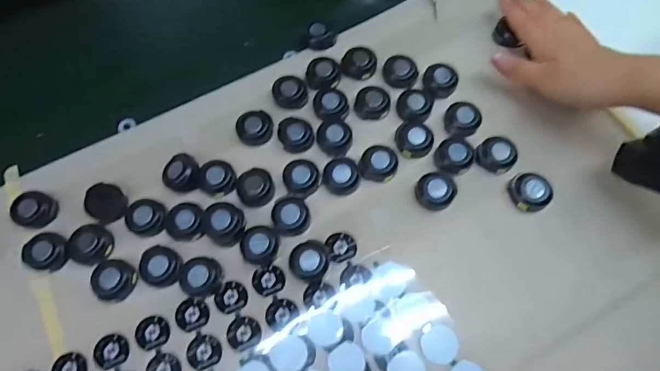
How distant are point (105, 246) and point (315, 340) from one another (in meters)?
0.17

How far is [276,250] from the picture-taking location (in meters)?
0.31

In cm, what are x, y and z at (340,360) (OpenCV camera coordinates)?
(0.7, 11.9, 28.5)

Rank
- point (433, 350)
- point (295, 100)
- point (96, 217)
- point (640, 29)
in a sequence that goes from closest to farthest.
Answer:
point (433, 350), point (96, 217), point (295, 100), point (640, 29)

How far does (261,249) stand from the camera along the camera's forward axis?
311 mm

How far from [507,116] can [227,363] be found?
0.29 m

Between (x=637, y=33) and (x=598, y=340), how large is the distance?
0.41 meters

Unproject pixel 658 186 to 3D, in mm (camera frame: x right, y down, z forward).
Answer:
(218, 1, 280)

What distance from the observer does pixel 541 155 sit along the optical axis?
1.139 ft

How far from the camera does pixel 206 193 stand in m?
0.33

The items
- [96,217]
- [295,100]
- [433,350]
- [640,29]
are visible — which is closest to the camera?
[433,350]

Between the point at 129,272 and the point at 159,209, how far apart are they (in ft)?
0.17

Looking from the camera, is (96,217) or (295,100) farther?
(295,100)

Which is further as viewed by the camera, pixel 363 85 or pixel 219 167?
pixel 363 85

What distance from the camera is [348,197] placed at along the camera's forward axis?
1.092 feet

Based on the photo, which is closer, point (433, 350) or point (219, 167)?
point (433, 350)

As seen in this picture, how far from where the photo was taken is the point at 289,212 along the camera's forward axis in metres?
0.32

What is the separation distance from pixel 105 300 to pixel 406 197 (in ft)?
0.77

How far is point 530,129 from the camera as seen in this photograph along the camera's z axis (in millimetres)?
350

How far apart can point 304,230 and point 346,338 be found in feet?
0.27

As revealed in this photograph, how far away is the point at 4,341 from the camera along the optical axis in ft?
1.04

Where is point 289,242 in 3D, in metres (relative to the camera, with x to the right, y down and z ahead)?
(-0.030, 0.043, 0.316)

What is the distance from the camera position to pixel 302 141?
342 millimetres
